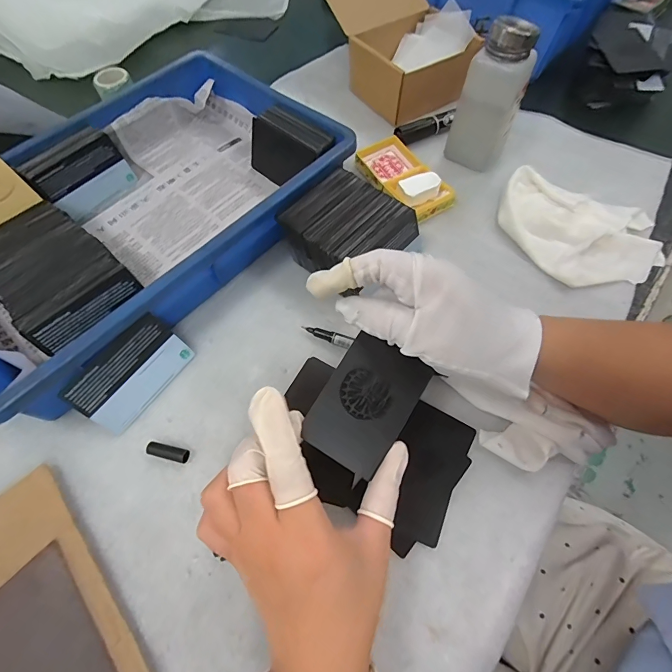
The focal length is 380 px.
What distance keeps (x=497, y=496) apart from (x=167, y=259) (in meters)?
0.352

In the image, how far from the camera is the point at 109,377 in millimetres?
286

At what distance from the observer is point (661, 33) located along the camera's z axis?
16.67 inches

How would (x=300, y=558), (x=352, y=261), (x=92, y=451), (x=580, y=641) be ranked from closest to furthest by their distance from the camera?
(x=300, y=558)
(x=352, y=261)
(x=92, y=451)
(x=580, y=641)

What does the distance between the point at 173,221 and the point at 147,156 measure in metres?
0.119

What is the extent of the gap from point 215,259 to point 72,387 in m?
0.142

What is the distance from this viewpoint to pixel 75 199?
390mm

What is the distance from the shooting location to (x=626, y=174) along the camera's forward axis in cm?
41.2

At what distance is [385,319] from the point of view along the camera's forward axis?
0.734 feet

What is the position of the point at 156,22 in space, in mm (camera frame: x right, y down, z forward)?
(-255, -444, 537)

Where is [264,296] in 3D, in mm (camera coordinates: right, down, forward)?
(-67, -37, 353)

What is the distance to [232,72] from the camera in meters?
0.414

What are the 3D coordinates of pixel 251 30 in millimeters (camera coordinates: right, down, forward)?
(-130, -470, 584)

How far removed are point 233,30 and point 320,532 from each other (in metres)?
0.707

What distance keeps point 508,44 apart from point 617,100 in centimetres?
27.4

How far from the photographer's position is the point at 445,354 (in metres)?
0.216

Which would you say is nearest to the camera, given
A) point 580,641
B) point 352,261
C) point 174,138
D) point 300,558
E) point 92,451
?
point 300,558

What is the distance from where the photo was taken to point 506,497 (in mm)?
273

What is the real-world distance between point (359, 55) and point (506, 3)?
0.186 m

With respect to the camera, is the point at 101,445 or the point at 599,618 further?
the point at 599,618

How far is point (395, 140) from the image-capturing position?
0.418 meters

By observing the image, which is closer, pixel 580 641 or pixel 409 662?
pixel 409 662

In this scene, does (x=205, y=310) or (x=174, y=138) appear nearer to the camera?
(x=205, y=310)
